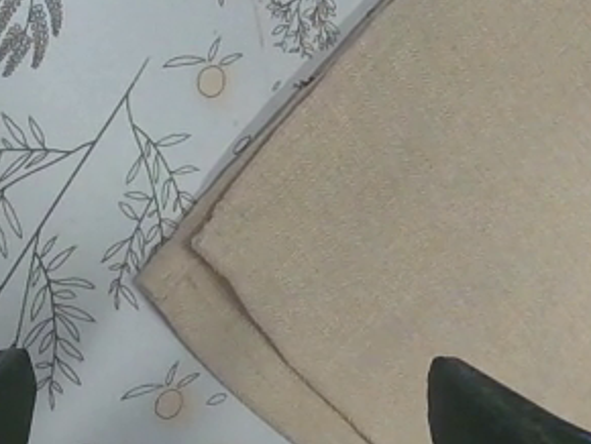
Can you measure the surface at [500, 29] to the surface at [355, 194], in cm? 7.6
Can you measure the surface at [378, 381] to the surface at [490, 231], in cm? 6.5
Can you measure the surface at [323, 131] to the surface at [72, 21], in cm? 7.4
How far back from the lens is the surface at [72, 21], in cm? 19.5
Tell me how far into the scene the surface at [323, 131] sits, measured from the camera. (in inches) 9.0
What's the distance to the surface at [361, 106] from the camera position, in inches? 9.3
